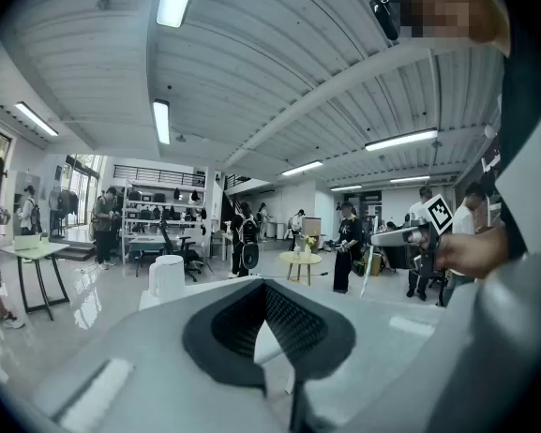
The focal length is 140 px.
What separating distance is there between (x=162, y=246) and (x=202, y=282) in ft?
3.213

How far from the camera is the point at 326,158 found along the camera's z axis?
3470 mm

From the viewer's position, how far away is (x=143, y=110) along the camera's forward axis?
4.673 feet

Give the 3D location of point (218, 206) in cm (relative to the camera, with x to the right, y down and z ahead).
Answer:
(-215.7, -40.4, 569.5)

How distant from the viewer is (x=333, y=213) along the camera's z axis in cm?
536.8

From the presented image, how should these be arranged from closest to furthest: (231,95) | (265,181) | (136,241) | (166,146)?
(231,95) < (136,241) < (166,146) < (265,181)

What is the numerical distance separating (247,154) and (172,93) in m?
2.260

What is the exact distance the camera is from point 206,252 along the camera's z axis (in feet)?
11.838

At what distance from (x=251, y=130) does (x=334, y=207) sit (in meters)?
4.340

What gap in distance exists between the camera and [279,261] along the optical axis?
3827 mm

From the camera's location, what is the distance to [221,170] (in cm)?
405.6

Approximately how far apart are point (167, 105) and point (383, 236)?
2178mm

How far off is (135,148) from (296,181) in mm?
5218

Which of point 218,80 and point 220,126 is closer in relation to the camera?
point 218,80

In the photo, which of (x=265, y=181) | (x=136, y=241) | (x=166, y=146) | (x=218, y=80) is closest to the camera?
(x=218, y=80)

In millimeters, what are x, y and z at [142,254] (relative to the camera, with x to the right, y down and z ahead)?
(-2563, 804, 2195)

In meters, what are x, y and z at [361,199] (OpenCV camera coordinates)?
(3.629, -0.658, 5.153)

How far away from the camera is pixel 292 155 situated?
342.7 cm

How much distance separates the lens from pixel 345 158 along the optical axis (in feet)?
10.434

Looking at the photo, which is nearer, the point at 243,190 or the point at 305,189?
the point at 305,189

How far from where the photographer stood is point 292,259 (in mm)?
1849

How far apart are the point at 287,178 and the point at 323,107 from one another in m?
3.263

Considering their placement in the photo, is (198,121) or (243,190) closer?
(198,121)
